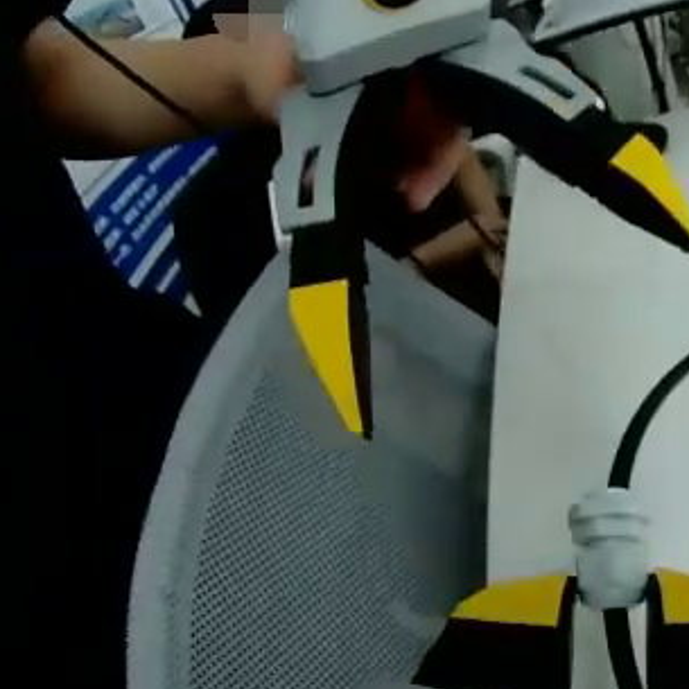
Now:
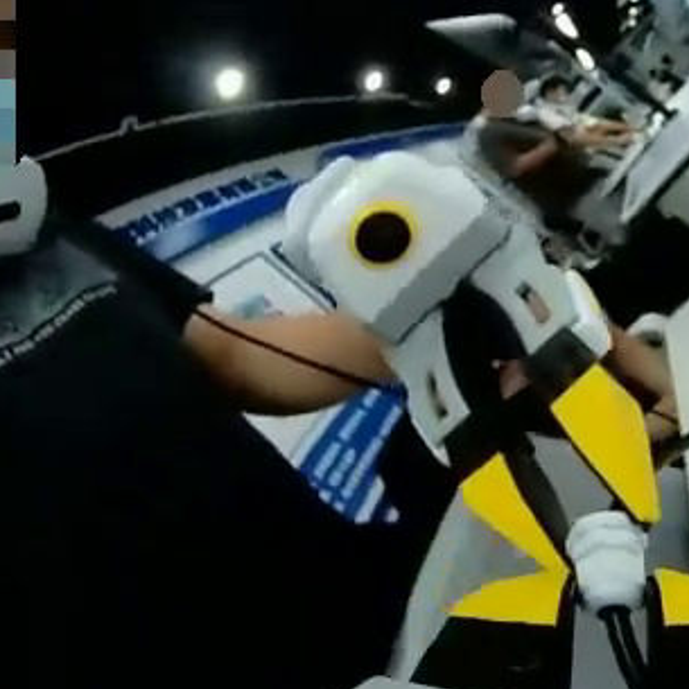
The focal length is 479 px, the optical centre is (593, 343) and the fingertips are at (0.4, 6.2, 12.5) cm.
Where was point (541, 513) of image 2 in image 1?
[357, 359]
